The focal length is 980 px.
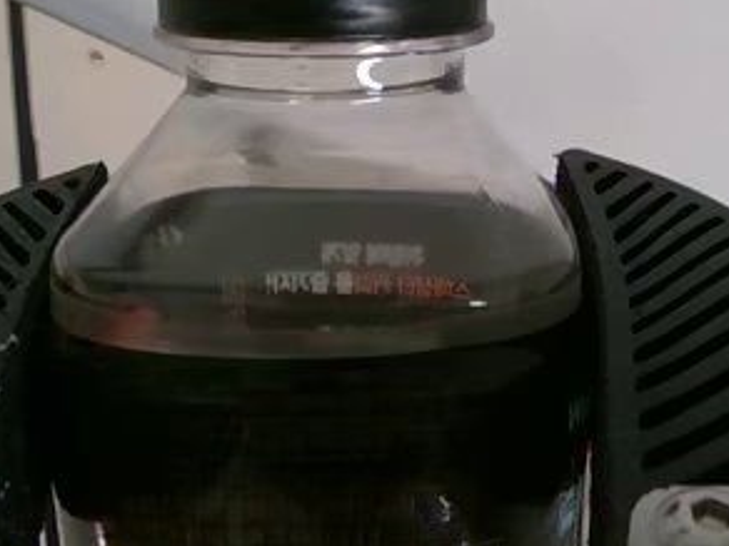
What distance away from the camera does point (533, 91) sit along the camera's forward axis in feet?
3.421

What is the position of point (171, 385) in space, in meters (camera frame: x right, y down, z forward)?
(-0.017, 0.010, 0.090)

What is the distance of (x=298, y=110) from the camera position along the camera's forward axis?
0.101 meters

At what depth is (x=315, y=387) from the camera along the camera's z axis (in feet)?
0.287

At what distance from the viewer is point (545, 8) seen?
2.857ft

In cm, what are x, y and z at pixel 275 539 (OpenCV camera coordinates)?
(-0.8, 2.4, 9.1)

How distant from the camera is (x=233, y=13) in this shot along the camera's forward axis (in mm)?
96

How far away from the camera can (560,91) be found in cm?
104.3

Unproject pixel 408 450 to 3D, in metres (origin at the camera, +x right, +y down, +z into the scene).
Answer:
(0.004, 0.016, 0.090)

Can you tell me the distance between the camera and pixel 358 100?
10.1 centimetres

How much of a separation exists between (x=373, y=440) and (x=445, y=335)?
11 mm

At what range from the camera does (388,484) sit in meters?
0.090

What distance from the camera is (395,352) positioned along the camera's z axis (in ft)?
0.289
